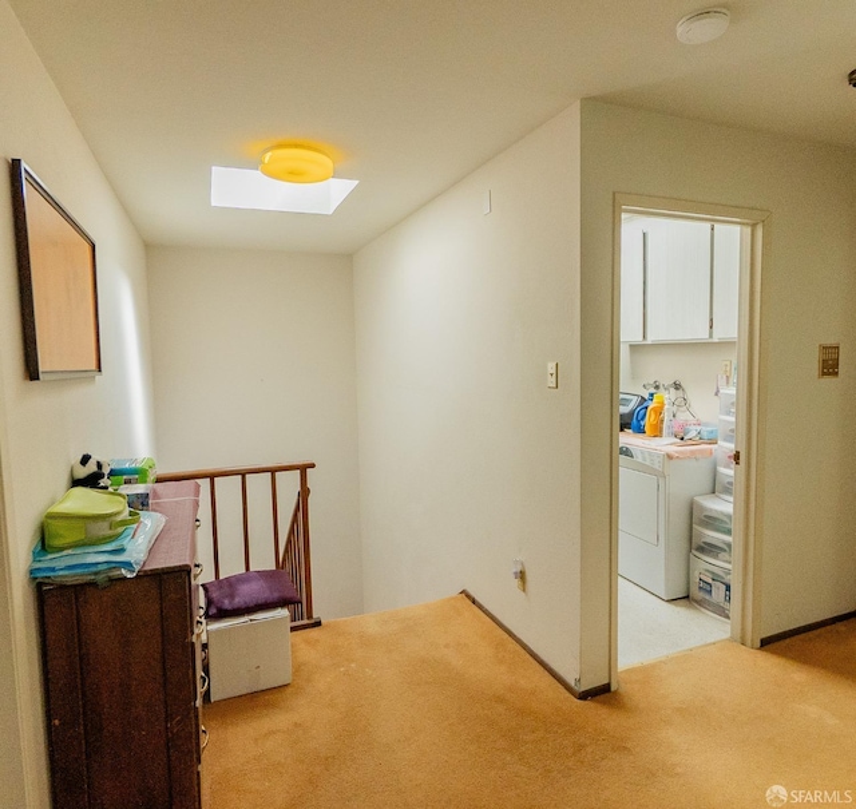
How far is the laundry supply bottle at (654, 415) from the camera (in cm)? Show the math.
Endpoints: (657, 393), (653, 437)
Actual size: about 31.0 cm
Apparent size = sqrt((657 - 653)^2 + (437 - 393)^2) = 44 px
Focal length: about 550 px
Depth = focal length * actual size / apparent size = 550 * 31.0 / 44 = 387.5 cm
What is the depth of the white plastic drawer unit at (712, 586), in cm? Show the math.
Endpoints: (691, 553), (729, 618)
Actual size: about 42.9 cm
Apparent size = sqrt((729 - 691)^2 + (618 - 553)^2) = 75 px
Depth = focal length * actual size / apparent size = 550 * 42.9 / 75 = 314.6 cm
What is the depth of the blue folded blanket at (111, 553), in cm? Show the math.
Endpoints: (29, 567), (163, 528)
Actual size: about 35.3 cm
Apparent size = sqrt((163 - 29)^2 + (567 - 528)^2) = 140 px
Depth = focal length * actual size / apparent size = 550 * 35.3 / 140 = 138.7 cm
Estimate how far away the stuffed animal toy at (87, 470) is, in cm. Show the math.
Endpoints: (70, 471), (109, 470)
Actual size: about 12.7 cm
Apparent size = sqrt((109 - 70)^2 + (471 - 470)^2) = 39 px
Depth = focal length * actual size / apparent size = 550 * 12.7 / 39 = 179.1 cm
